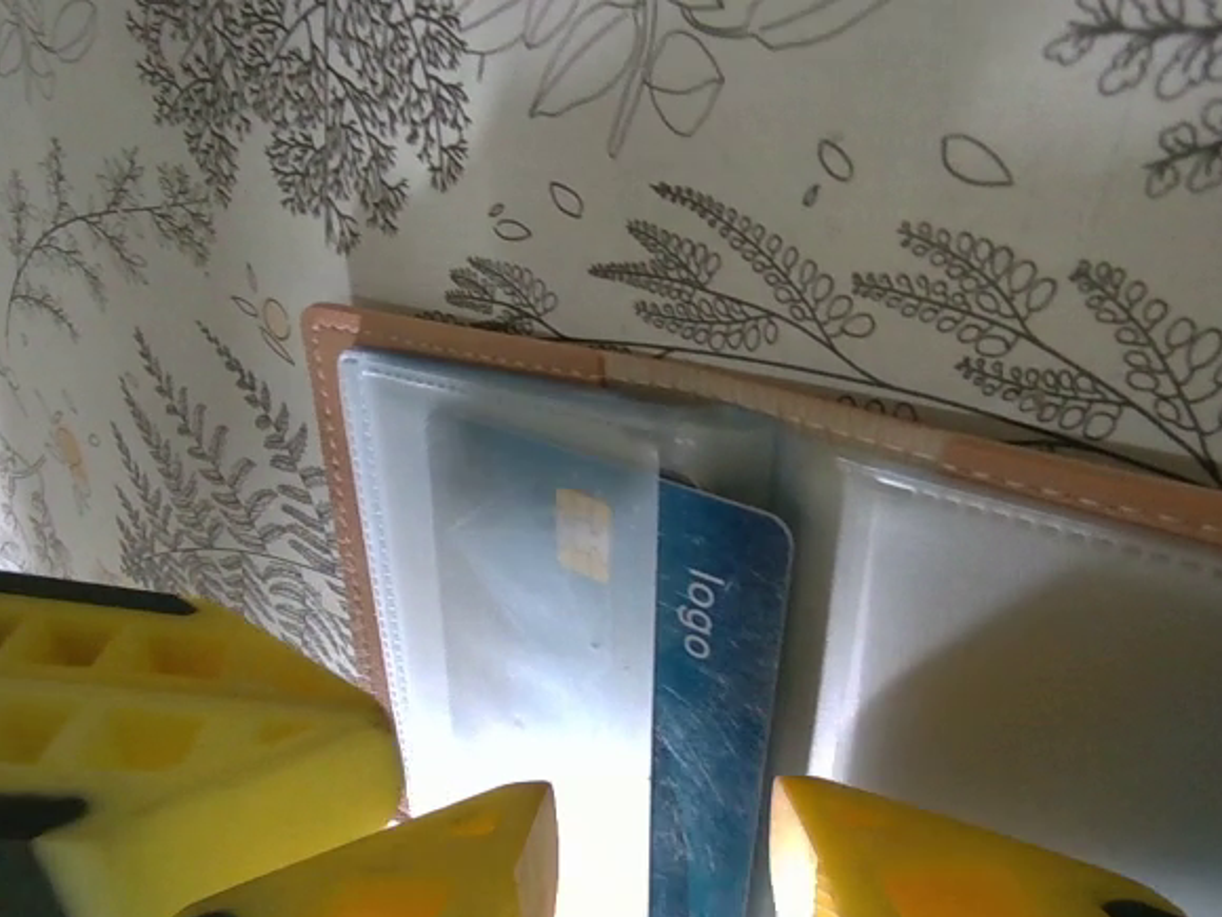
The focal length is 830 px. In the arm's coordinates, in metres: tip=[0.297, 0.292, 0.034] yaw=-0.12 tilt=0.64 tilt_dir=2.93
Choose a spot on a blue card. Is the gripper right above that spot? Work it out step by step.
Blue card: pixel (717, 698)
Spot straight below the gripper: (726, 757)
Offset right in the image ≈ -0.001 m
Offset up in the image ≈ 0.009 m
Image right, in the arm's axes = (cos(yaw), sin(yaw)) = (cos(-0.12), sin(-0.12)) = (0.993, -0.120)
Image up, in the arm's axes = (-sin(yaw), cos(yaw)) = (0.120, 0.993)
Move = offset right × image right + offset up × image up = -0.001 × (0.993, -0.120) + 0.009 × (0.120, 0.993) = (0.000, 0.009) m
Goal = tip + move = (0.297, 0.292) + (0.000, 0.009) = (0.297, 0.301) m
Distance to move = √(0.000² + 0.009²) = 0.009 m
Lined up (within 0.02 m)? 0.009 < 0.02, so yes
